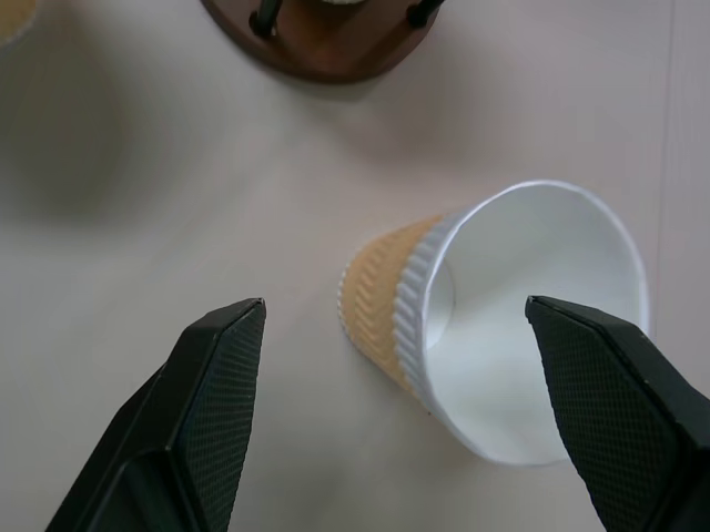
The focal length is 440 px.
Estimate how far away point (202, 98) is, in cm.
16.7
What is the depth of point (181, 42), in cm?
16.3
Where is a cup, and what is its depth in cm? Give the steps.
Pixel: (415, 287)
Edges: (421, 401), (601, 200)
Apparent size = sqrt((601 - 421)**2 + (401 - 200)**2) = 270 px
Physical size ~ 7.5 cm
Distance from the camera = focal length * physical size / apparent size = 440 * 7.5 / 270 = 12.2 cm
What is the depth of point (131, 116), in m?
0.16
